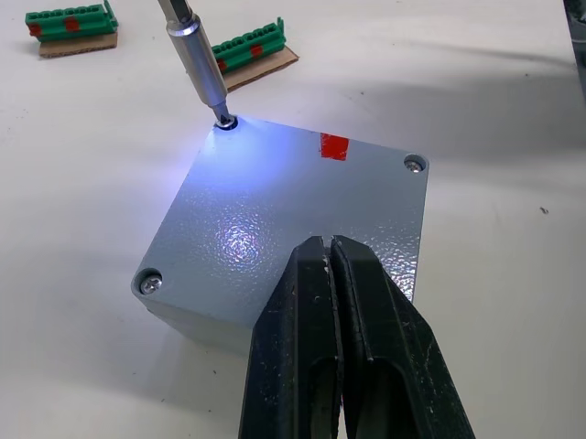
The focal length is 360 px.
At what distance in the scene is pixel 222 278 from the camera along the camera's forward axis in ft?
0.31

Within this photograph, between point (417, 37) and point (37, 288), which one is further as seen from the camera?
point (417, 37)

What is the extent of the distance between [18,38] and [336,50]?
0.19 meters

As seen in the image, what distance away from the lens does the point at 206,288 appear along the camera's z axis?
92 mm

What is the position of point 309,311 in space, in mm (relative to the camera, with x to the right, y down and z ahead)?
(3, 17, 65)

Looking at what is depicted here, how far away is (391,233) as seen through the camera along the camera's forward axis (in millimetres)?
101

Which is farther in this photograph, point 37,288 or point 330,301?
point 37,288

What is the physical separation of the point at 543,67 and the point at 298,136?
18.1cm

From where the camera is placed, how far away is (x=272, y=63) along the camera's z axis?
8.01 inches

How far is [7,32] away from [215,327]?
24.2 cm

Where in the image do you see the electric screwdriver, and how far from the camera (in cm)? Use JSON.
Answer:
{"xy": [195, 51], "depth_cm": 9.0}

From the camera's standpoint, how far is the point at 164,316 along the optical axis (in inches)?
4.14

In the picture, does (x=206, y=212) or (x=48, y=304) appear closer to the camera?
(x=206, y=212)

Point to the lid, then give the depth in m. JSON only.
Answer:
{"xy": [293, 219], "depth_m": 0.103}

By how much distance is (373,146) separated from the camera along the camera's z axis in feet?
0.38

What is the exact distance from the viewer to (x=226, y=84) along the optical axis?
0.20m

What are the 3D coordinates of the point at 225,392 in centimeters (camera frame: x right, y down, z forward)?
(-2.4, 6.0, 12.4)

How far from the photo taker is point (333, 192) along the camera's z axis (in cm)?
10.7

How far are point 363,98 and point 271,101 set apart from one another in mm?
50
